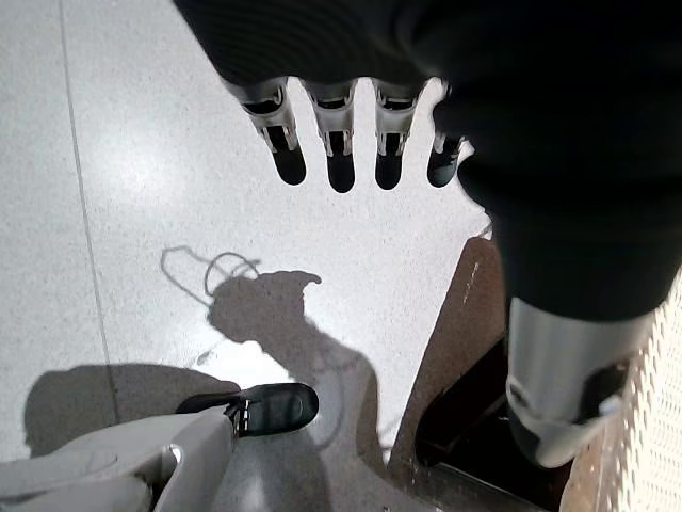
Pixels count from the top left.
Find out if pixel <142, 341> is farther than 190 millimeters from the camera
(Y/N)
Y.
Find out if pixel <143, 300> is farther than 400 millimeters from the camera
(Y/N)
Y.
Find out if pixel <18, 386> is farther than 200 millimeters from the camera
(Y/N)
Y.
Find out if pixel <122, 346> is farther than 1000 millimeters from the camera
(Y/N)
N.
